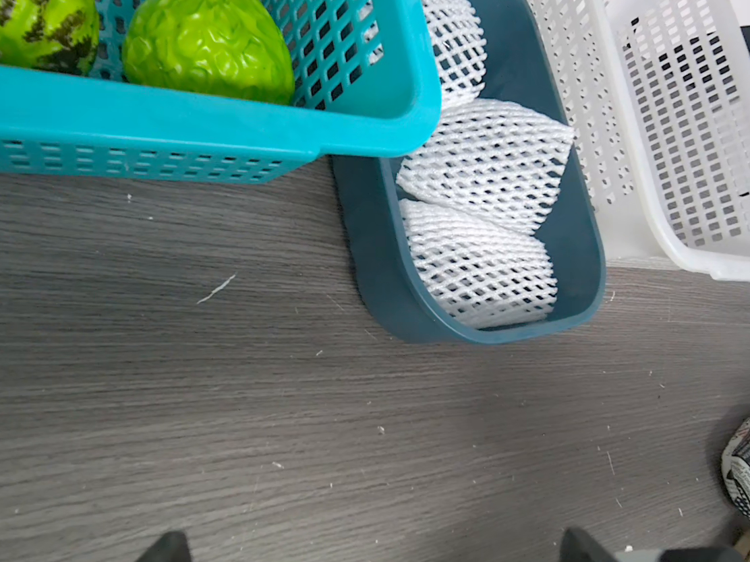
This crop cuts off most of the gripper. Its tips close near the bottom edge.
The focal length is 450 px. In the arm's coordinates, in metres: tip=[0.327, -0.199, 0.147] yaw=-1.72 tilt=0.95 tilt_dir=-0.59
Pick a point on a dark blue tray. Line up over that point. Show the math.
Dark blue tray: pixel (372, 249)
Going straight down, the gripper lands at: (215, 517)
Error right in the picture: about 0.057 m
Error up in the picture: about 0.120 m
Picture right, in the arm's axes = (cos(yaw), sin(yaw)) = (cos(-1.72), sin(-1.72)) = (-0.149, -0.989)
Picture up, in the arm's axes = (-sin(yaw), cos(yaw)) = (0.989, -0.149)
Move = error right * picture right + error up * picture up = 0.057 * (-0.149, -0.989) + 0.120 * (0.989, -0.149) = (0.110, -0.074) m
Goal = tip + move = (0.327, -0.199) + (0.110, -0.074) = (0.437, -0.273) m
Length of the move = sqrt(0.110^2 + (-0.074)^2) = 0.133 m
Already lined up (within 0.02 m)? 0.133 >= 0.02, so no
